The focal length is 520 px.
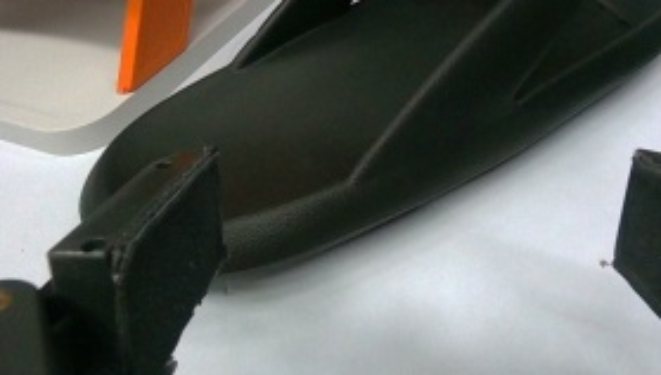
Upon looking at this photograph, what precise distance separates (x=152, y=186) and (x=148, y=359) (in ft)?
0.080

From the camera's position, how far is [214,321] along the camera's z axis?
153 millimetres

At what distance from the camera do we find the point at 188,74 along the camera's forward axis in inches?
9.46

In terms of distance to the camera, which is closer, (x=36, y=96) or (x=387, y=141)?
(x=387, y=141)

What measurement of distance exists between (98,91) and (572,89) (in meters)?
0.193

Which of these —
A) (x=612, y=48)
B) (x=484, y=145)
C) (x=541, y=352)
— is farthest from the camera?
(x=612, y=48)

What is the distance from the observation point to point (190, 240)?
0.084 m

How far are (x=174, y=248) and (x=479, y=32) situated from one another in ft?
0.394

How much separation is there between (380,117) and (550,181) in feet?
0.212

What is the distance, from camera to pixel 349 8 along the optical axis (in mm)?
226

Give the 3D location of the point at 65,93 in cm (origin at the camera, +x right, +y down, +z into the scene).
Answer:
(-11.4, -4.1, 22.8)

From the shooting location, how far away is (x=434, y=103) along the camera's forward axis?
0.506 ft

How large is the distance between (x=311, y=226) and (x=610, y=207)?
0.100 m

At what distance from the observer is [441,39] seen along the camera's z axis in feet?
0.681

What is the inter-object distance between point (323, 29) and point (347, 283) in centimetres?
11.4

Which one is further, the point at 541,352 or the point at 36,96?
the point at 36,96

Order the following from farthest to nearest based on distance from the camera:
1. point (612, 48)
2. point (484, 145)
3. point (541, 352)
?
point (612, 48)
point (484, 145)
point (541, 352)

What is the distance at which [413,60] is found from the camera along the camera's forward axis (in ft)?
0.647

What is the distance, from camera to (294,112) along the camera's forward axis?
18.1 cm

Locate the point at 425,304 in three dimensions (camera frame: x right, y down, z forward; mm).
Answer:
(28, 34, 149)

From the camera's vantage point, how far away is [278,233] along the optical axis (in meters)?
0.147

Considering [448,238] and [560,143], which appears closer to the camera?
[448,238]

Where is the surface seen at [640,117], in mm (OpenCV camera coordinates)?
(124, -28, 195)
